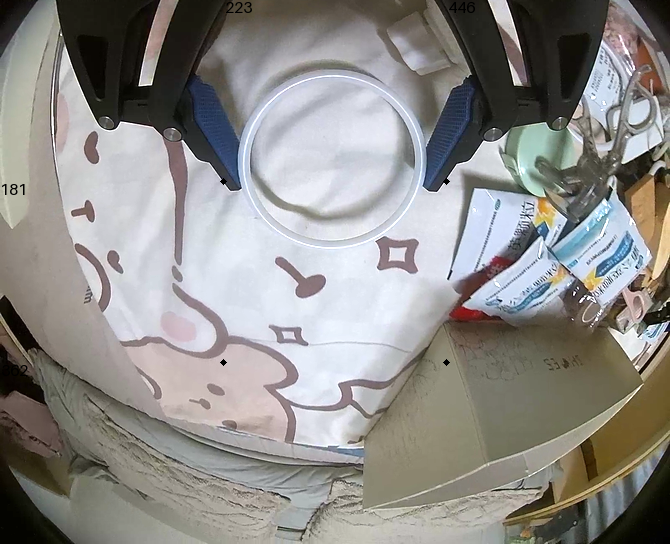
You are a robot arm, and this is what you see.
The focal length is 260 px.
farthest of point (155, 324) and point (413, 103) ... point (155, 324)
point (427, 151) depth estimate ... 4.1 in
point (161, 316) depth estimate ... 7.8 in
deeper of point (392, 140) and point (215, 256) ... point (215, 256)
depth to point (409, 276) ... 6.2 in
